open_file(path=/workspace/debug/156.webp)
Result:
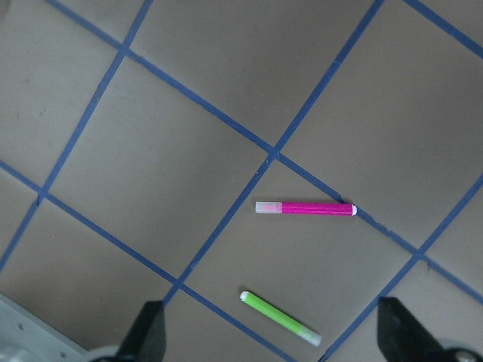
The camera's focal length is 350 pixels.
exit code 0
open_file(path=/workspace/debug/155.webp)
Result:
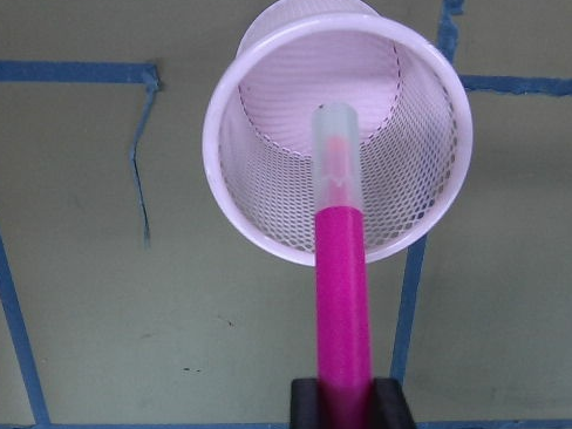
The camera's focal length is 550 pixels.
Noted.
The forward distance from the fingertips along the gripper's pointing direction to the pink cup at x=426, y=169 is 6cm.
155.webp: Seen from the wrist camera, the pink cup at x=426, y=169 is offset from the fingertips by 4cm to the right.
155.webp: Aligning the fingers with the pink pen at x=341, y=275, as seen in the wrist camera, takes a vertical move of 4cm up.
